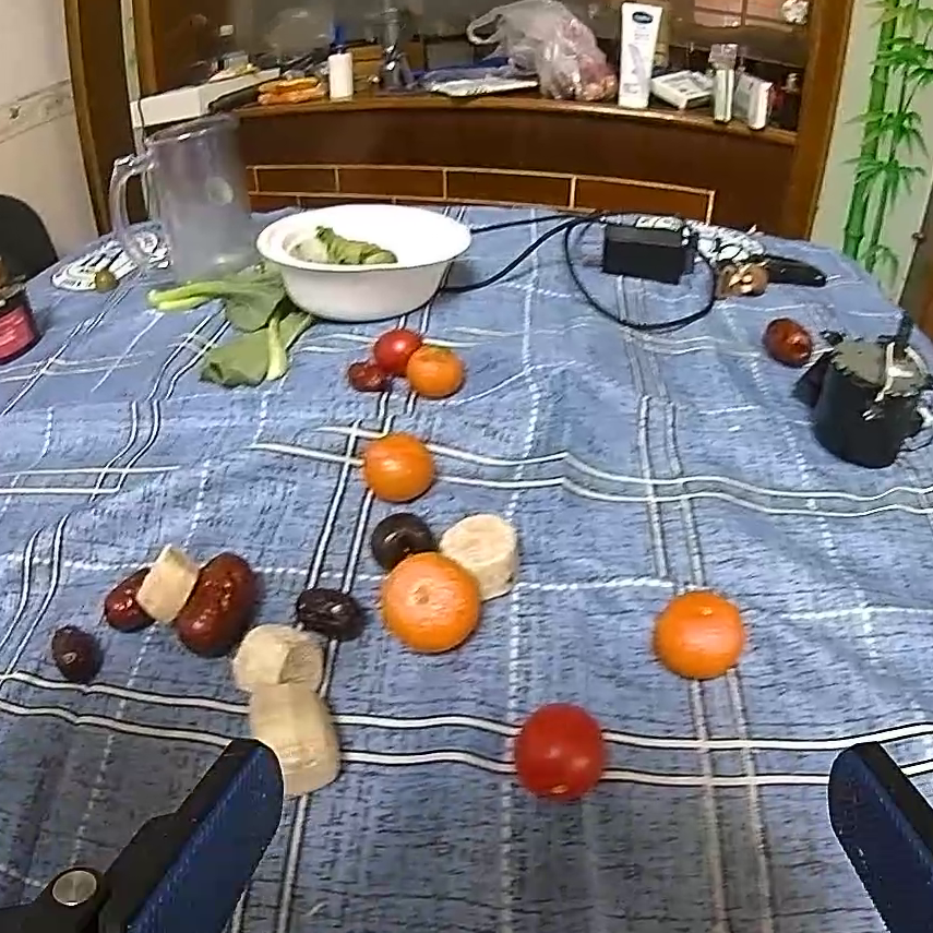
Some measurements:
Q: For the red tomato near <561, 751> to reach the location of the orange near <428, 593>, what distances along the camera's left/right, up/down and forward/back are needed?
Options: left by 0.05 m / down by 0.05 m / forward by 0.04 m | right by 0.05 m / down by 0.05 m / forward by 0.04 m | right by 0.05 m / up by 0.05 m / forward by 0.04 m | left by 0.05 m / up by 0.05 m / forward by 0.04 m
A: left by 0.05 m / up by 0.05 m / forward by 0.04 m
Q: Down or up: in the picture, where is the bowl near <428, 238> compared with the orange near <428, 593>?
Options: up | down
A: up
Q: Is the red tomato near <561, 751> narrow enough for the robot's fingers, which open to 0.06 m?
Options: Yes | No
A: Yes
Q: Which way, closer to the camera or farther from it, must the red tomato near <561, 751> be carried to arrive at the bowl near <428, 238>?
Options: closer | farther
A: farther
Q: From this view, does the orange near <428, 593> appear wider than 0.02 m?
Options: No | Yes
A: Yes
